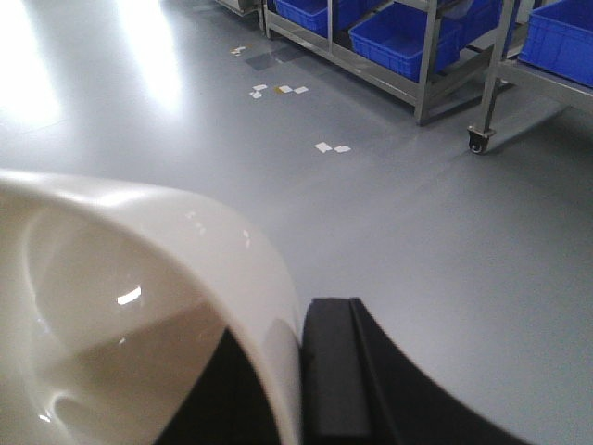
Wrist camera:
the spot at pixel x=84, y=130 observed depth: 2.1 m
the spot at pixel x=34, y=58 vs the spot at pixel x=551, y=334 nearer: the spot at pixel x=551, y=334
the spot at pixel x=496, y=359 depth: 1.1 m
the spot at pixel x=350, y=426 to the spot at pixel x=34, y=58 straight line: 3.2 m
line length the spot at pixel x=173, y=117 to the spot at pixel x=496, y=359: 1.6 m
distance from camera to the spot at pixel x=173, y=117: 2.1 m
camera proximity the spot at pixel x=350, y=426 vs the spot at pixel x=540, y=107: the spot at pixel x=350, y=426
